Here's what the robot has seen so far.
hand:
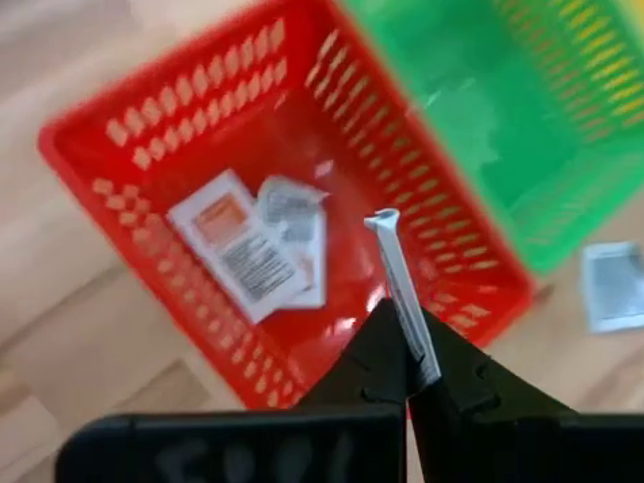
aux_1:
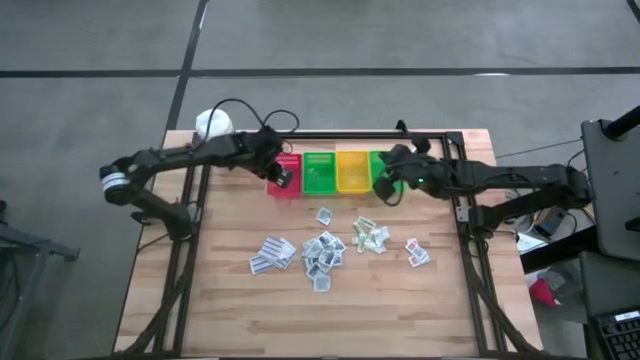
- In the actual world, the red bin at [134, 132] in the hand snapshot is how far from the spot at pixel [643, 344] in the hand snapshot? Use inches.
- 11.2 inches
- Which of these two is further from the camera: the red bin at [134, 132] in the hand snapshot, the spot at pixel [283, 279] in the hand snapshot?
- the spot at pixel [283, 279] in the hand snapshot
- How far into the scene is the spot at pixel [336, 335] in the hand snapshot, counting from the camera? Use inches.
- 8.2 inches
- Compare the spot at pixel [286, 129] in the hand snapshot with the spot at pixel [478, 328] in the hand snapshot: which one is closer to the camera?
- the spot at pixel [478, 328] in the hand snapshot
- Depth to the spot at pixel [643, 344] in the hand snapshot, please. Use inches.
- 9.3 inches
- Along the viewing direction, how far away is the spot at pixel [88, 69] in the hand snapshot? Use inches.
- 8.0 inches
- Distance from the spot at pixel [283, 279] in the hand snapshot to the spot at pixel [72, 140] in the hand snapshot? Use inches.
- 3.8 inches
